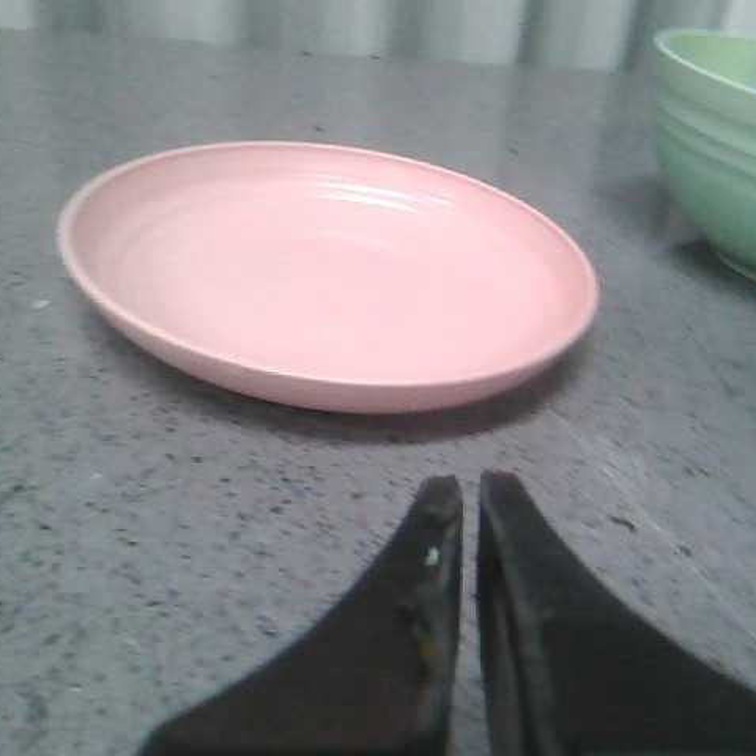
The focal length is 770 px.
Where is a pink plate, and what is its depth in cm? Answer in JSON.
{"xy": [318, 276], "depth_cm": 32.1}
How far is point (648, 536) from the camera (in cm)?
23.0
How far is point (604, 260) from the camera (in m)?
0.393
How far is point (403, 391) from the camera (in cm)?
22.6
